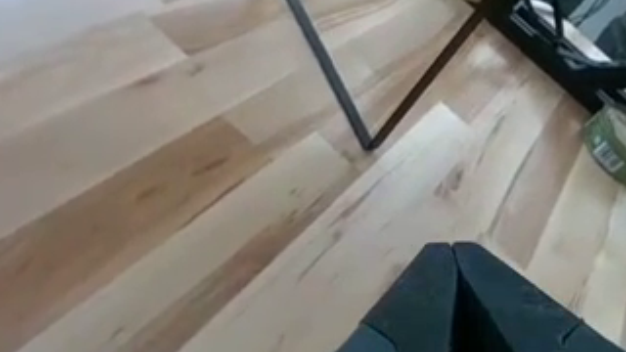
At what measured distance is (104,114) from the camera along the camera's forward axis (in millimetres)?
360

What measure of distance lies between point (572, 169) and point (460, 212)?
0.602 feet

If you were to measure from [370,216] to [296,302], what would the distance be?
3.57 inches

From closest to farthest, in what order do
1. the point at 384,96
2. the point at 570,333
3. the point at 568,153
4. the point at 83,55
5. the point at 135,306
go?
1. the point at 570,333
2. the point at 135,306
3. the point at 83,55
4. the point at 384,96
5. the point at 568,153

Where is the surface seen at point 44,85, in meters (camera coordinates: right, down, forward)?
(-0.140, -0.048, 0.353)

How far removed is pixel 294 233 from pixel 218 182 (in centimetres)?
5.1

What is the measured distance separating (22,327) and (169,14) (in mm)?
236

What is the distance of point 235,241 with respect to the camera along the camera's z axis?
0.346 metres

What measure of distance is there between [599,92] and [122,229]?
21.48 inches

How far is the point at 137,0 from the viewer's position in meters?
0.430

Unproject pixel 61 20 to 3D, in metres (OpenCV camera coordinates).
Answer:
(-0.144, -0.091, 0.389)

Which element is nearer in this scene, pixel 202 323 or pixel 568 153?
pixel 202 323

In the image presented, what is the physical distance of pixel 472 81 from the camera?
0.583 m

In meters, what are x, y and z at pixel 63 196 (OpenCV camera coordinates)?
(-0.116, 0.010, 0.318)

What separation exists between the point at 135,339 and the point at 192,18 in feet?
0.779

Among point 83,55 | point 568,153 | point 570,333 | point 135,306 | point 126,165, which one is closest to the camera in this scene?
point 570,333

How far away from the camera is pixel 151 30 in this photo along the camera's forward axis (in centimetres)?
41.9

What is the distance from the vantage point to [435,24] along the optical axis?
61.8 cm

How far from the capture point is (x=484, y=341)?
77mm

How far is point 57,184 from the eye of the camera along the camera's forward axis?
1.051 ft

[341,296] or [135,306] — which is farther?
[341,296]

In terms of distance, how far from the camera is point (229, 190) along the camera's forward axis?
0.367 meters

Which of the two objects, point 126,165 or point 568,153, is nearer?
point 126,165
